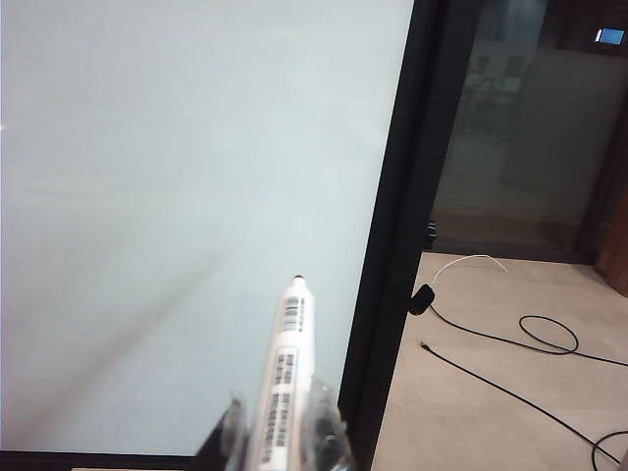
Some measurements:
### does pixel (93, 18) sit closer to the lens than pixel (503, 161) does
Yes

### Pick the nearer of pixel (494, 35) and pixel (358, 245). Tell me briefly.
From the camera's viewpoint, the closer of pixel (494, 35) and pixel (358, 245) is pixel (358, 245).

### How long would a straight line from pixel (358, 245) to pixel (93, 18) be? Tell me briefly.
Pixel (358, 245) and pixel (93, 18) sit about 212 mm from each other.

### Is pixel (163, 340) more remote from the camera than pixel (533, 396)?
No

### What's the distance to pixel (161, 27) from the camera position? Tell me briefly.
Along the camera's viewing axis, pixel (161, 27) is 254 mm out.

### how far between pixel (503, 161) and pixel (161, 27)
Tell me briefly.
distance from pixel (503, 161) to pixel (161, 27) is roughly 2453 mm

